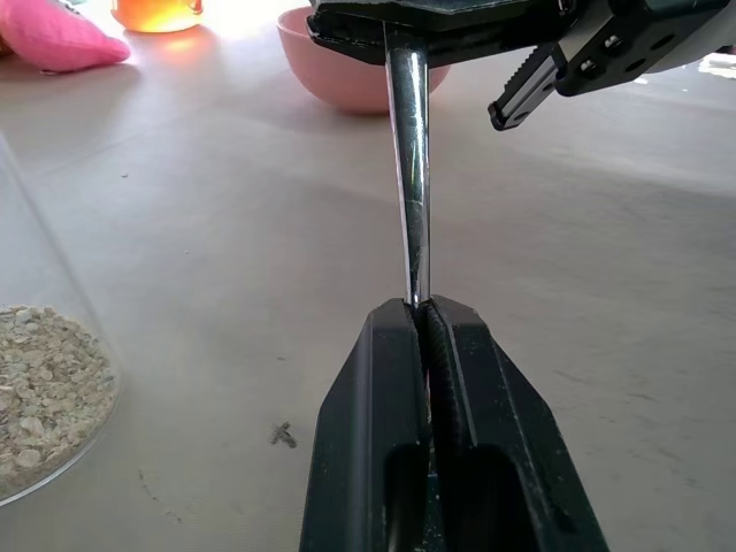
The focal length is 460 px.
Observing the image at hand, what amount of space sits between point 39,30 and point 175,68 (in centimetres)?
10.0

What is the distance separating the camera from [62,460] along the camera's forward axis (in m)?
0.136

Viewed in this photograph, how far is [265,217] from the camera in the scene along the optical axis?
23.2 centimetres

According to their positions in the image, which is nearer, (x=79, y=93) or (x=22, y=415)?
(x=22, y=415)

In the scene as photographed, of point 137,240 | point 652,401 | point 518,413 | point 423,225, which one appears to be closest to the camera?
point 518,413

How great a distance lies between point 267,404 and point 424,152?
0.095 meters

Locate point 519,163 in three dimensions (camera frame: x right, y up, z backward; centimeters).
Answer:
(8.8, 6.7, -27.6)

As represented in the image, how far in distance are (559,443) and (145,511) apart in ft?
0.387

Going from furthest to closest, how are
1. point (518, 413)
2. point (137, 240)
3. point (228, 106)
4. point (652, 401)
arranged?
point (228, 106) → point (137, 240) → point (652, 401) → point (518, 413)

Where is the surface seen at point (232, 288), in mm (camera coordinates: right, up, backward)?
(-58, -5, -195)

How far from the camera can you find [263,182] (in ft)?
0.846

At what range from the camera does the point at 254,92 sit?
1.209 ft

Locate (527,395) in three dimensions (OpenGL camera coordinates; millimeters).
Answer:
(23, -17, -67)

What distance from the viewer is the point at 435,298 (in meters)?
0.091

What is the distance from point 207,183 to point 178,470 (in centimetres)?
16.9

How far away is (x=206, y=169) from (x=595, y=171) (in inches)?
8.87

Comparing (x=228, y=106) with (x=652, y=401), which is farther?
(x=228, y=106)

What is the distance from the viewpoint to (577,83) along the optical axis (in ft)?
0.471

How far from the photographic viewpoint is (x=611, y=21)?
0.399 feet

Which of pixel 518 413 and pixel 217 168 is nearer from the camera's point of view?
pixel 518 413

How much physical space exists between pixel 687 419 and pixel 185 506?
152 mm

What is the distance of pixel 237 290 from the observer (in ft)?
0.635

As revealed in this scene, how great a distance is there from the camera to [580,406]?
14.9cm
